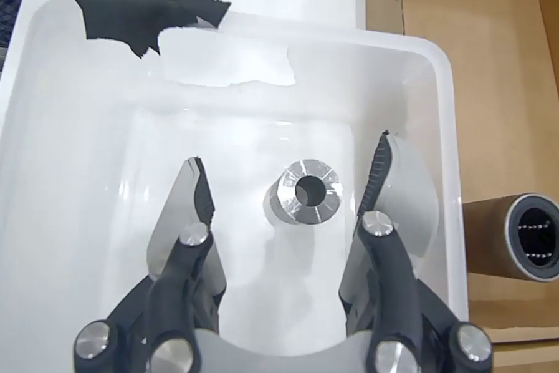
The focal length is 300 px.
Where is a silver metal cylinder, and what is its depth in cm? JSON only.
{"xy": [305, 196], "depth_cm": 17.8}
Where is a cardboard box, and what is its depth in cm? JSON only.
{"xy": [519, 1], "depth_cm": 29.8}
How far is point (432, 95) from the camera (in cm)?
15.0
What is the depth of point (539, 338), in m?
0.159
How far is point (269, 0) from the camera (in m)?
0.256
